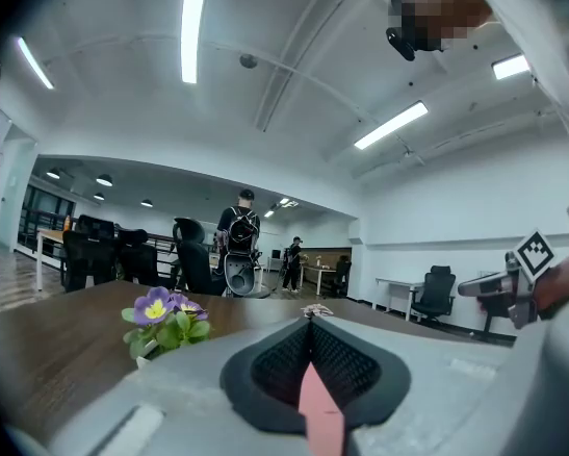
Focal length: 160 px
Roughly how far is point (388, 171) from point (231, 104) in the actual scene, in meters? 3.439 m
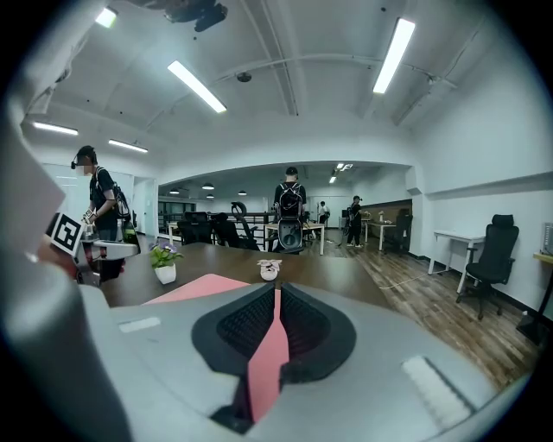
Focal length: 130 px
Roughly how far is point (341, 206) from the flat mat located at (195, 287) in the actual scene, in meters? 5.463 m
